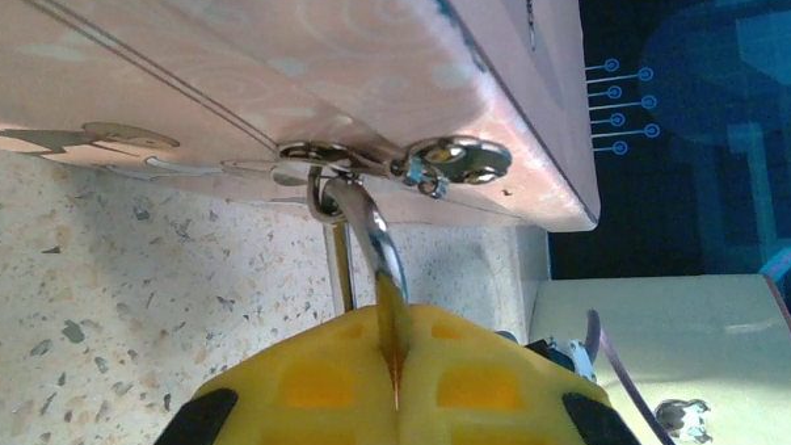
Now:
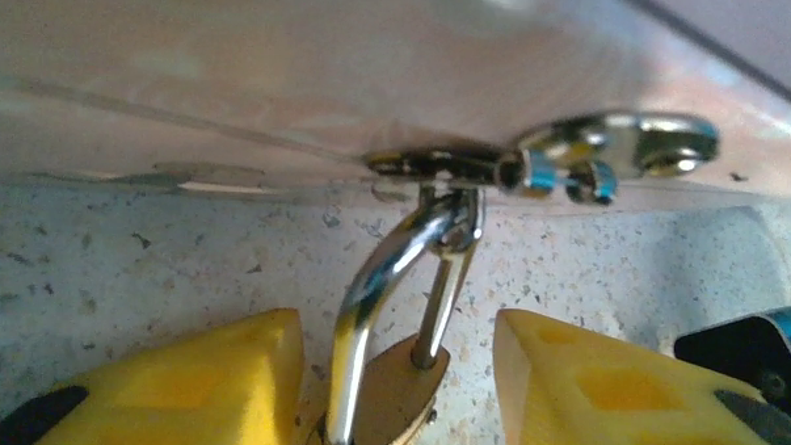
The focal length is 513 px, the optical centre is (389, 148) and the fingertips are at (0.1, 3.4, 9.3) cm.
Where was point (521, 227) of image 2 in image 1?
[311, 249]
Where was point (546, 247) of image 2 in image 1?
[329, 270]
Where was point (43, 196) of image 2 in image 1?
out of view
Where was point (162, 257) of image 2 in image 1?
out of view
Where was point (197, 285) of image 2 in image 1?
out of view
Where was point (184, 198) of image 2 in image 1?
out of view
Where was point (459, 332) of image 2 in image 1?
[244, 339]
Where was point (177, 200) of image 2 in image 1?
out of view
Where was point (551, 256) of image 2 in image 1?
[332, 278]
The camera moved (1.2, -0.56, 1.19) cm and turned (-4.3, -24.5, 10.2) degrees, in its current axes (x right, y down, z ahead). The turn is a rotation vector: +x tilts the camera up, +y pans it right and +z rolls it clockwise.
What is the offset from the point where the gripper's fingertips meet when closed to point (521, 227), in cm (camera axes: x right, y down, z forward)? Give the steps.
Same point in image 1: (311, 249)
Lens distortion: small
Without the rotation = (311, 249) rotated by (4.3, 24.5, -10.2) degrees = (550, 204)
Parallax in x = 550 - 521 = 29 px
Pixels from centre = 550 - 389 = 161 px
Depth = (focal length · move right - pixels from centre · move ahead) / parallax = (513 · 1.2 - 161 · 1.19) / 29 = (615.6 - 191.59) / 29 = 424.01 / 29 = 14.6 cm
Right of the camera = (x - centre x) · depth / focal length = (521 - 389) · 14.6 / 513 = 3.8 cm
Down from the camera = (y - centre y) · depth / focal length = (227 - 148) · 14.6 / 513 = 2.2 cm
Offset = (right, down, depth) - fingertips = (3.8, 2.2, 14.6) - (0.1, 3.4, 9.3) = (3.7, -1.2, 5.3) cm
Between the fingers? no
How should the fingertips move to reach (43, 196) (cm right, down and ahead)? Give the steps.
Same point in image 1: out of view, so can't triangulate
Depth ≈ 8.0 cm
Right of the camera = (x - centre x) · depth / focal length = (43 - 389) · 8.0 / 513 = -5.4 cm
Down from the camera = (y - centre y) · depth / focal length = (196 - 148) · 8.0 / 513 = 0.7 cm
Offset = (right, down, depth) - fingertips = (-5.4, 0.7, 8.0) - (0.1, 3.4, 9.3) = (-5.5, -2.7, -1.3) cm
Between the fingers? no
